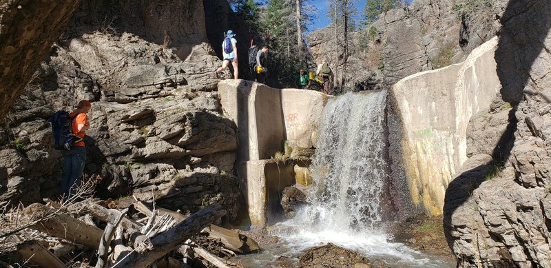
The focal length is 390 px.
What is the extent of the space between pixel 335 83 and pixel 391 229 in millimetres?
12074

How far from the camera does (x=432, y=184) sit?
814 cm

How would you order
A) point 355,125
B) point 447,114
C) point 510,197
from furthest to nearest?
point 355,125 → point 447,114 → point 510,197

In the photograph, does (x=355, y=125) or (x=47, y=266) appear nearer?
(x=47, y=266)

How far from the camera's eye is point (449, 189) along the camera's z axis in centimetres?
478

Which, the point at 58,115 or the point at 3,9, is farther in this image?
the point at 58,115

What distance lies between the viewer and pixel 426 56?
1725 centimetres

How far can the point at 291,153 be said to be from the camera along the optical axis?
10086 millimetres

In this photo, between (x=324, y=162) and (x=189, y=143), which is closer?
(x=189, y=143)

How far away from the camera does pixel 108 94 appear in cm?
852

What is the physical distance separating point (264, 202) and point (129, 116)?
339 cm

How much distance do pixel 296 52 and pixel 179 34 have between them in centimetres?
754

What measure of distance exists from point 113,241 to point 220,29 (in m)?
12.5

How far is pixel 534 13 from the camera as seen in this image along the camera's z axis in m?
3.87

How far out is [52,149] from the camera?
6449 mm

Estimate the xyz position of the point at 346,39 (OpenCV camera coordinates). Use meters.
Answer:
(3.38, -4.51, 18.77)

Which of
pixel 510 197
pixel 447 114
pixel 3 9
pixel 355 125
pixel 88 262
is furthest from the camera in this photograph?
pixel 355 125

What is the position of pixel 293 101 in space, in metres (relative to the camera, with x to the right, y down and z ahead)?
(0.48, -0.86, 10.40)

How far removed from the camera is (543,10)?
148 inches

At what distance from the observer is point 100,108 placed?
26.2 ft

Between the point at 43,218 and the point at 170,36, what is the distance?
361 inches

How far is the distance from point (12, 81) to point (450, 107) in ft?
25.4

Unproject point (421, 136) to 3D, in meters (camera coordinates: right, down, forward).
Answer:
(3.15, 0.06, 8.45)
